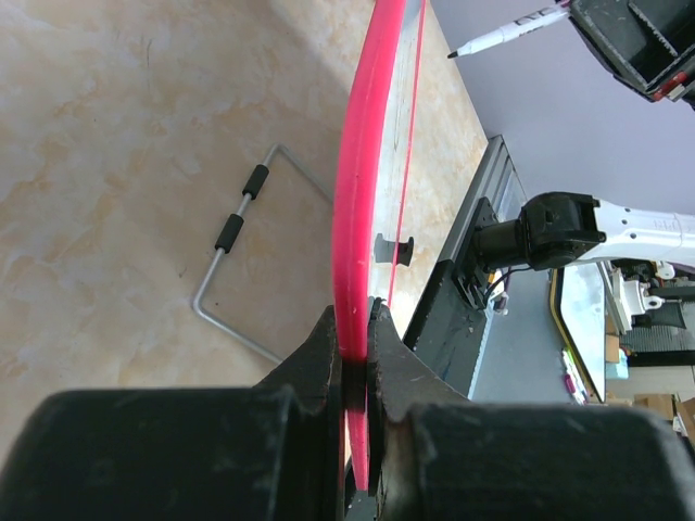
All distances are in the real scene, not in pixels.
pixel [504, 226] / pixel [673, 26] distance	32.1 cm.
pixel [613, 308] / pixel [556, 382] distance	69.4 cm.
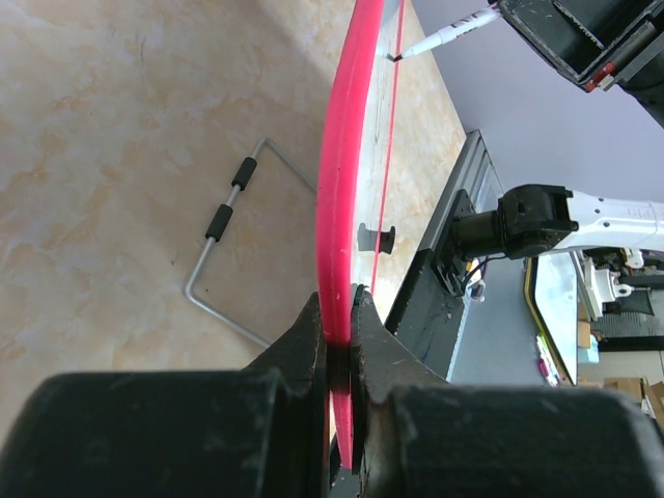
pixel [437, 294] / pixel [239, 125] distance	33.8 cm.
pixel [40, 81] / pixel [462, 448] distance	26.3 cm.
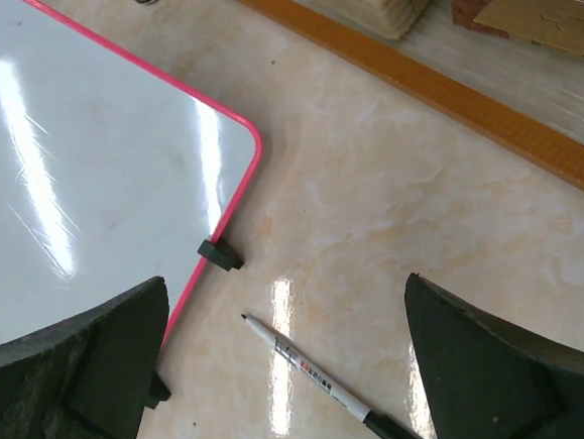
pixel [395, 281] / pixel [247, 201] distance	14.9 cm.
pixel [339, 427] / pixel [552, 204] distance	20.9 cm.
